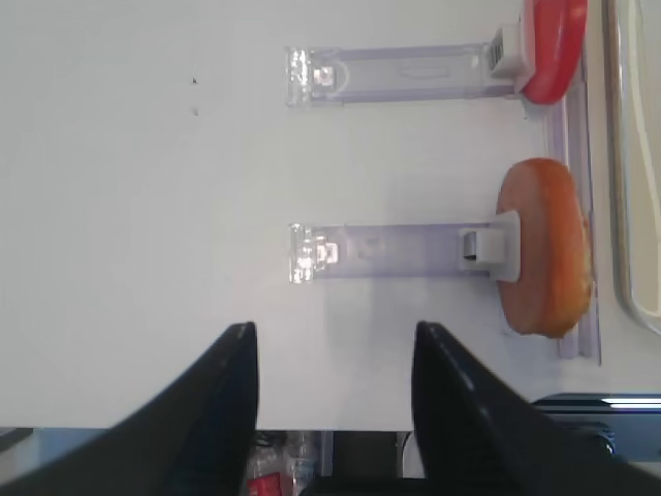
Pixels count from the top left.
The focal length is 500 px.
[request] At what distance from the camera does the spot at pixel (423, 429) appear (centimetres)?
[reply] 10.7 centimetres.
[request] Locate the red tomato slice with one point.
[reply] (552, 47)
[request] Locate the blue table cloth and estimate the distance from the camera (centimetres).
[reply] Blue table cloth not found.
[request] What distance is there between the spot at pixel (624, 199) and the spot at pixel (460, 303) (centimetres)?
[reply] 11.8 centimetres.
